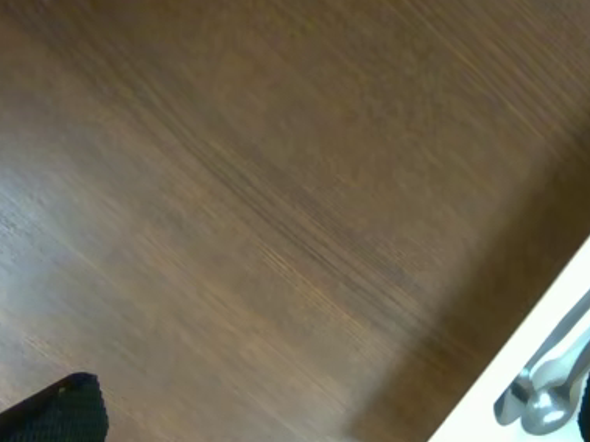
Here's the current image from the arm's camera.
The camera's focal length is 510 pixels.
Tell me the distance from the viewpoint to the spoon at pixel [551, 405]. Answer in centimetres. ~35.5 centimeters
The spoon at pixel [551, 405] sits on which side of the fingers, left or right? Right
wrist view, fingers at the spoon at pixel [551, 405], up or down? Down
